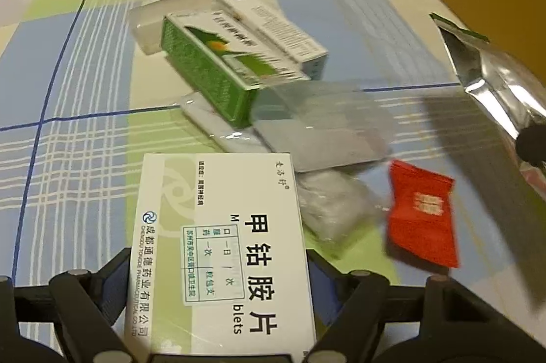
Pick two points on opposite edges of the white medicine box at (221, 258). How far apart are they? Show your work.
Physical size: about 6.7 cm
Opposite edges: (131, 256), (305, 260)
Size in pixels = sqrt((305 - 131)^2 + (260 - 256)^2) = 174 px
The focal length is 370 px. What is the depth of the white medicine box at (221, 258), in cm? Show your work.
Depth = focal length * physical size / size in pixels = 370 * 6.7 / 174 = 14.2 cm
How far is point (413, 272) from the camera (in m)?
0.183
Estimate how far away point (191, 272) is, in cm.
13.2
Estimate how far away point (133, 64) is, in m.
0.295
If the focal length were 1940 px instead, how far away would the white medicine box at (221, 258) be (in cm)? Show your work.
Depth = focal length * physical size / size in pixels = 1940 * 6.7 / 174 = 74.7 cm
